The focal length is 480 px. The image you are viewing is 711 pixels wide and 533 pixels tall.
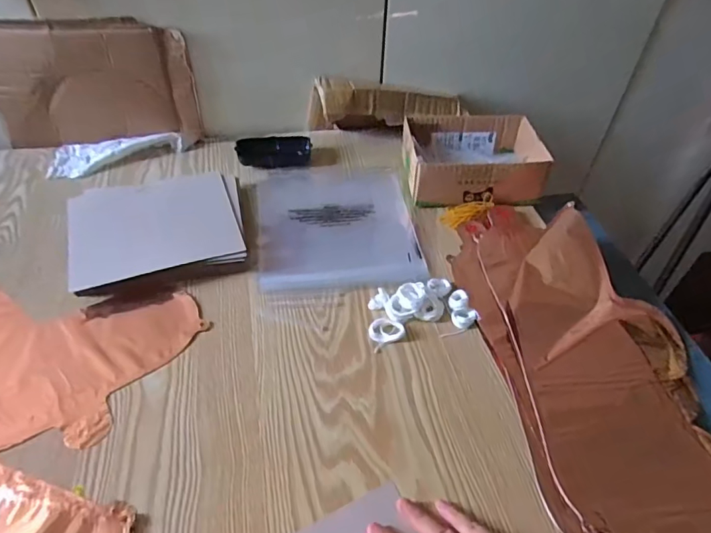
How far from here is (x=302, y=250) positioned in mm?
607

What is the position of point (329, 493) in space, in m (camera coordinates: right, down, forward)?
(-0.022, 0.192, 0.410)

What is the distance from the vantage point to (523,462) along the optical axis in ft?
1.416

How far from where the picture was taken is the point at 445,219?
660mm

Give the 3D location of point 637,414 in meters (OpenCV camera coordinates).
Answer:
(0.272, 0.143, 0.468)

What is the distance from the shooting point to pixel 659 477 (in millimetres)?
429

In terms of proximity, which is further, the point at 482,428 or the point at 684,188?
the point at 684,188

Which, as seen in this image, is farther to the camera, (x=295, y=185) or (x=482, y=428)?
(x=295, y=185)

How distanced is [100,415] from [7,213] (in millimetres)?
367

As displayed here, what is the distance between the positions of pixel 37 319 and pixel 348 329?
13.57 inches

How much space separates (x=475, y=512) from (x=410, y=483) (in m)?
0.058

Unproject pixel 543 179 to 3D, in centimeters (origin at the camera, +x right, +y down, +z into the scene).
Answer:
(25.1, -11.7, 64.8)

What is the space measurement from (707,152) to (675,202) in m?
0.132

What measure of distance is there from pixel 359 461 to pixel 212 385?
16.3 centimetres

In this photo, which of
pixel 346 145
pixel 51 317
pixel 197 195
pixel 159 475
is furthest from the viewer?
pixel 346 145

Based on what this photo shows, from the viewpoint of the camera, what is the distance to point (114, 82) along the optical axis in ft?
2.336

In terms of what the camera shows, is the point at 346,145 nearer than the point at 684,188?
Yes

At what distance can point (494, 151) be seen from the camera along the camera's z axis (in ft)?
2.480

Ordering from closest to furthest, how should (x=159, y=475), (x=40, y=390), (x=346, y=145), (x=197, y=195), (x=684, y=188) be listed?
(x=159, y=475) → (x=40, y=390) → (x=197, y=195) → (x=346, y=145) → (x=684, y=188)

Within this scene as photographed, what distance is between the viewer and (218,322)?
1.743ft

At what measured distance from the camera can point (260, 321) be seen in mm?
533

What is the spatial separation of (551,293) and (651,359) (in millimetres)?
127

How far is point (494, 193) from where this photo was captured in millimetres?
665
